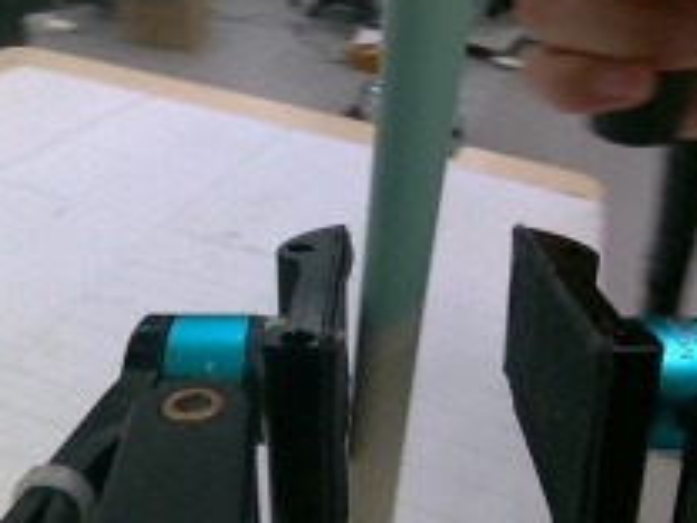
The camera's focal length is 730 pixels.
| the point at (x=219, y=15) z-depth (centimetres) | 352 |
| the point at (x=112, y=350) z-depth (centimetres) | 32 |
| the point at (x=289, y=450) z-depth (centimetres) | 8 |
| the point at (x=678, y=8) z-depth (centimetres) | 17 |
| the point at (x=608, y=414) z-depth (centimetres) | 7 |
